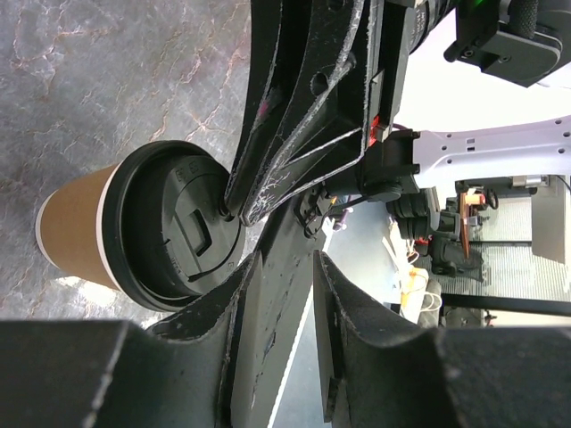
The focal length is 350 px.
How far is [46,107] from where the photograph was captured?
0.215 m

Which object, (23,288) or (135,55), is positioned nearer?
(23,288)

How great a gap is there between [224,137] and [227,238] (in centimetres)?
19.1

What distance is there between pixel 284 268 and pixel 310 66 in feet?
1.058

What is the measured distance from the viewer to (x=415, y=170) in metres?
0.432

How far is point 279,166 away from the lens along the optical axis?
17.3cm

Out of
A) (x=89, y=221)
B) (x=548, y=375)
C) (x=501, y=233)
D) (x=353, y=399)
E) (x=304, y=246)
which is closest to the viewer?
(x=548, y=375)

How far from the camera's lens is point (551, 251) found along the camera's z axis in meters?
0.963

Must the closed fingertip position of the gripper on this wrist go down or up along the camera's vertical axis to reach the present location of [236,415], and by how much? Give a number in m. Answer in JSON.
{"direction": "down", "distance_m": 0.028}

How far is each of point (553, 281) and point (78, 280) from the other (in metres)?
4.666

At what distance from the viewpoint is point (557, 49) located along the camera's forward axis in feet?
0.653

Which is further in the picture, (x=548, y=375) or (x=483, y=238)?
(x=483, y=238)

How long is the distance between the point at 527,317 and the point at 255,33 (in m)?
4.731

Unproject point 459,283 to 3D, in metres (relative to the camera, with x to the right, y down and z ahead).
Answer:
(2.009, 0.817, 4.128)

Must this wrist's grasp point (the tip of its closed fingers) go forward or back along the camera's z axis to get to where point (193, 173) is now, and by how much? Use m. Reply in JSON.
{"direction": "forward", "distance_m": 0.024}

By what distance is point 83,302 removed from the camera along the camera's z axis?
230mm

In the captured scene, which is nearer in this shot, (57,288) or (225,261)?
(225,261)

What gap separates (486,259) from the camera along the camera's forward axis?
159.13 inches

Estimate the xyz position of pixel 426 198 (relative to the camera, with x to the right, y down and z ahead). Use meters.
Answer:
(0.323, -0.040, 0.827)

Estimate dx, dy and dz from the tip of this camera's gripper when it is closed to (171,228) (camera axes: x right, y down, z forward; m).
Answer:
(-0.051, -0.013, 0.007)

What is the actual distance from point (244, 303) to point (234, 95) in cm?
32.5

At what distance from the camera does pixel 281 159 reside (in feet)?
0.558

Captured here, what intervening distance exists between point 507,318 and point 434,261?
1061 millimetres

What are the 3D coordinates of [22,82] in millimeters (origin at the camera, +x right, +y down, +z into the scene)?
(-158, -78, 204)

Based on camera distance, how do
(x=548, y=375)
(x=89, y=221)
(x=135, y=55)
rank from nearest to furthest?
(x=548, y=375) → (x=89, y=221) → (x=135, y=55)

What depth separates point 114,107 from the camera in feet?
0.833

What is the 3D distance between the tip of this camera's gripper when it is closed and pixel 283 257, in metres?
0.298
